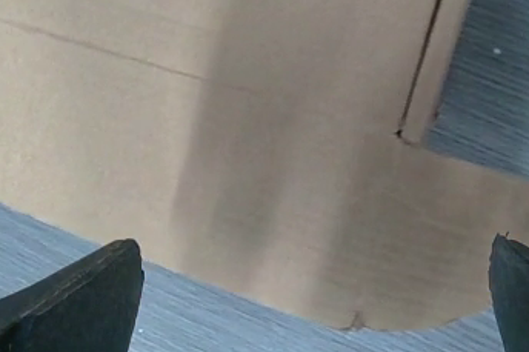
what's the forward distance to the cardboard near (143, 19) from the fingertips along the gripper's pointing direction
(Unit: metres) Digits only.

0.050

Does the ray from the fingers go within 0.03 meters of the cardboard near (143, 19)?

no

